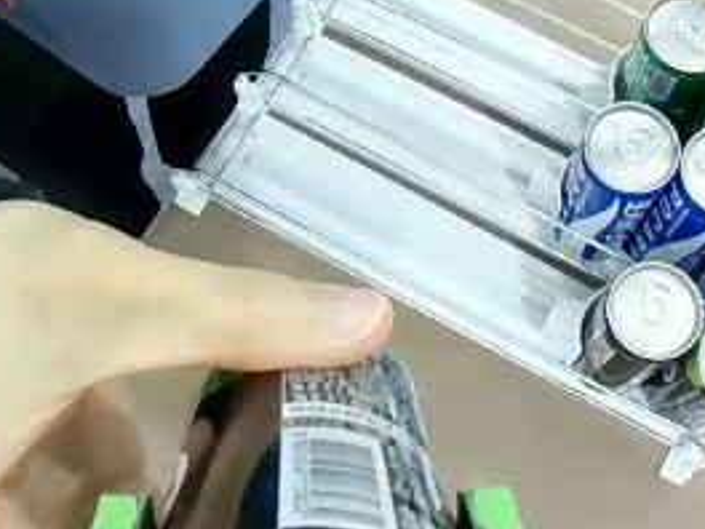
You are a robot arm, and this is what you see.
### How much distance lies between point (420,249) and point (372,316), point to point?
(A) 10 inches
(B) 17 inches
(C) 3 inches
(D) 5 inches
B

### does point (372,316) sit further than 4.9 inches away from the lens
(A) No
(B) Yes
B

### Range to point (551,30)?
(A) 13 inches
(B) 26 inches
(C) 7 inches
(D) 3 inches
B

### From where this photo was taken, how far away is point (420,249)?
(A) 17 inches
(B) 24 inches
B

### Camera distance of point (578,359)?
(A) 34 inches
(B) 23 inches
B

